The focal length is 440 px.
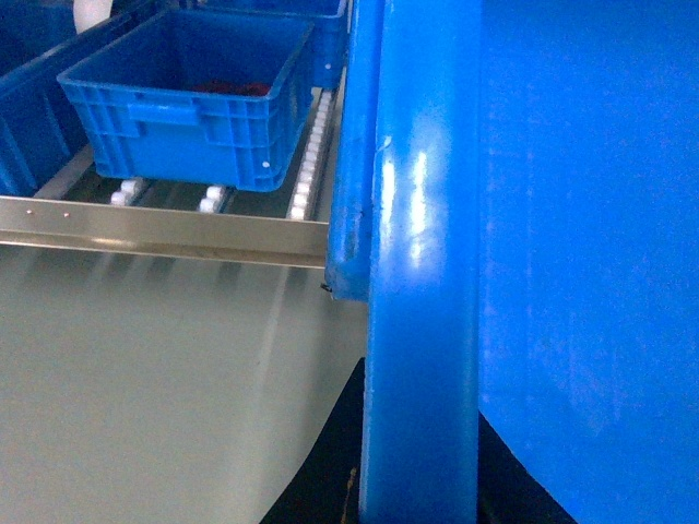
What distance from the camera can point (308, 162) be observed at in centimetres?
83.1

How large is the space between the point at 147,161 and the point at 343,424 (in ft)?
2.477

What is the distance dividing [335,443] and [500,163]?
0.657 feet

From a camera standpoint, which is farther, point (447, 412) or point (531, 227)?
point (531, 227)

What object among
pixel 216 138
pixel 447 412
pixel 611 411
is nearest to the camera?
pixel 447 412

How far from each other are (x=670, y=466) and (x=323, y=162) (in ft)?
2.443

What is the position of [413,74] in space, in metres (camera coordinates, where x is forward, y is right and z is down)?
(0.072, 0.009, -0.032)

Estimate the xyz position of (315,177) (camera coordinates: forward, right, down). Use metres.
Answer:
(0.806, -0.081, -0.171)

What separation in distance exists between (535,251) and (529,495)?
0.182m

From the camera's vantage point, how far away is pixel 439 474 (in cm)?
6.2

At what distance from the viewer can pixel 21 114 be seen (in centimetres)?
65.5

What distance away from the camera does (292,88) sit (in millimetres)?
758

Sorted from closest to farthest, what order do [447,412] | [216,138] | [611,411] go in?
[447,412] < [611,411] < [216,138]

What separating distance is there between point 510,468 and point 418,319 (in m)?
0.027

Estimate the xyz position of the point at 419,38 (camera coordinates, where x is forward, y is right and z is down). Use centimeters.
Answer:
(7.4, 1.0, -3.9)

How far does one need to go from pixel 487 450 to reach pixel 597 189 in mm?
207

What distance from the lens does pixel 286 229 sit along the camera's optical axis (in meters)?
0.684

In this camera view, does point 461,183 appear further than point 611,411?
No

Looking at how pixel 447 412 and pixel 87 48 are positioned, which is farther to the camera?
pixel 87 48

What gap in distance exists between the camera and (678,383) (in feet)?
0.712

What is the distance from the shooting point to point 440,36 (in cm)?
7.4

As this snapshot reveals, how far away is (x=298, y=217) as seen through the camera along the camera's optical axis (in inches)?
28.40

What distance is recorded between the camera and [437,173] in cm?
7.0
